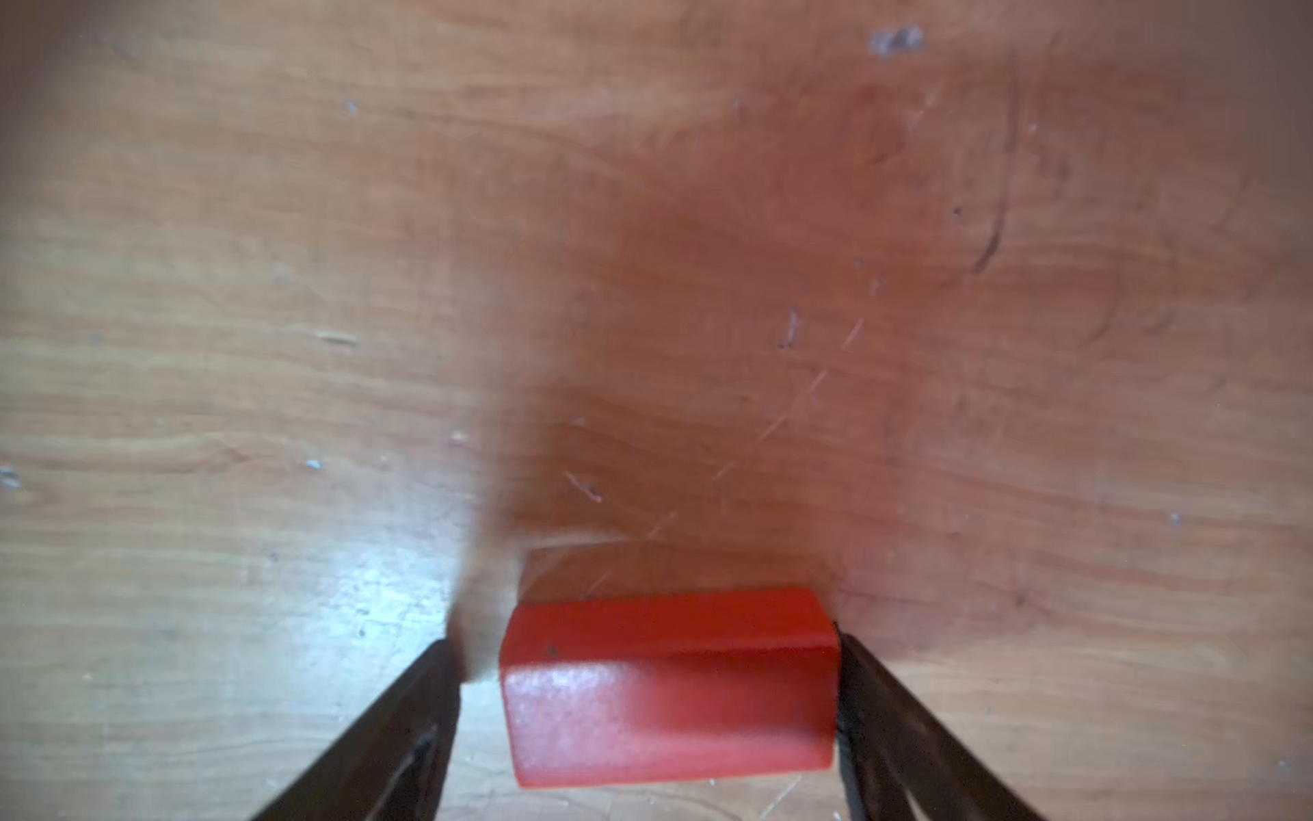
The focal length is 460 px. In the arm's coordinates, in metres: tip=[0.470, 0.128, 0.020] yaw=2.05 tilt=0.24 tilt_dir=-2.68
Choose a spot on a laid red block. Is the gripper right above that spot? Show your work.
Laid red block: at (663, 688)
Going straight down, the gripper lands at: (647, 666)
Gap right in the image: about 0.003 m
Gap up in the image: about 0.003 m
Image right, in the arm's axes = (cos(yaw), sin(yaw)) = (cos(2.05), sin(2.05)) = (-0.461, 0.887)
Image up, in the arm's axes = (-sin(yaw), cos(yaw)) = (-0.887, -0.461)
Move = gap right * image right + gap up * image up = 0.003 * (-0.461, 0.887) + 0.003 * (-0.887, -0.461) = (-0.004, 0.001) m
Target = tip + move = (0.470, 0.128) + (-0.004, 0.001) = (0.466, 0.129) m
Length of the move = sqrt((-0.004)^2 + 0.001^2) = 0.004 m
Lined up (within 0.02 m)? 0.004 < 0.02, so yes
